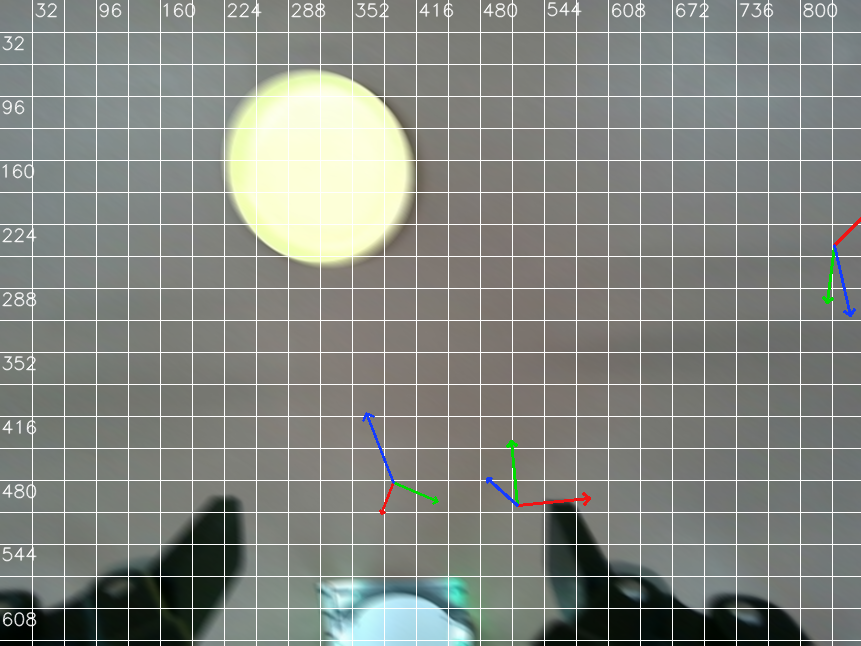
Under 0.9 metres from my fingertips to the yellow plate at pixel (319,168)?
yep
